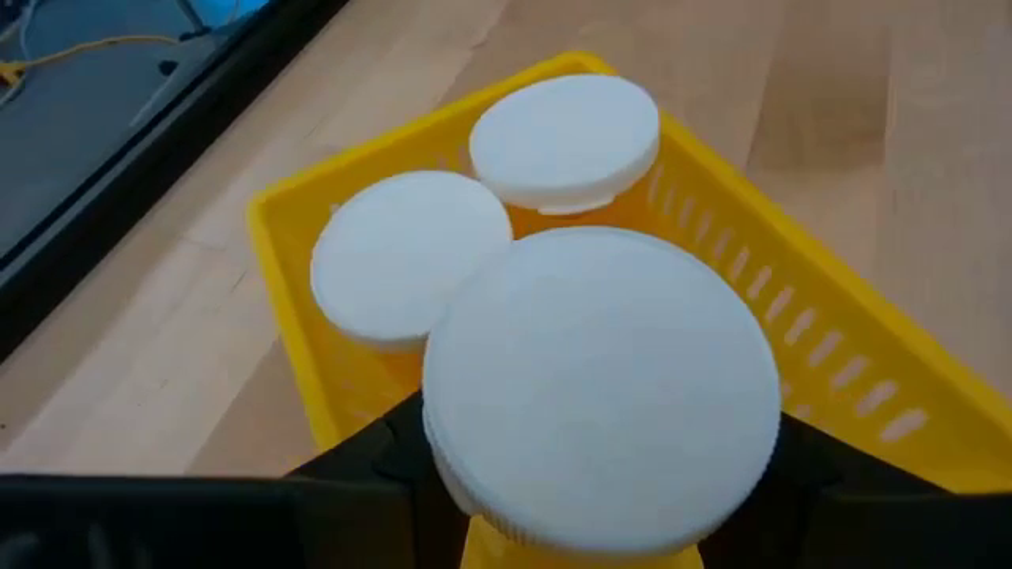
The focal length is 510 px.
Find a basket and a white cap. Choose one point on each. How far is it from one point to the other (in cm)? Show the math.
Basket: pixel (876, 386), depth ≈ 11.1 cm
White cap: pixel (603, 392), depth ≈ 6.5 cm
Gap across the image ≈ 6.9 cm
Depth gap = 11.1 - 6.5 = 4.6 cm
Total distance = √(gap across the image² + depth gap²) = √(6.9² + 4.6²) = 8.3 cm
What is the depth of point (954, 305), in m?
0.163
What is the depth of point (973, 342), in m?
0.156
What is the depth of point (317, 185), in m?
0.144
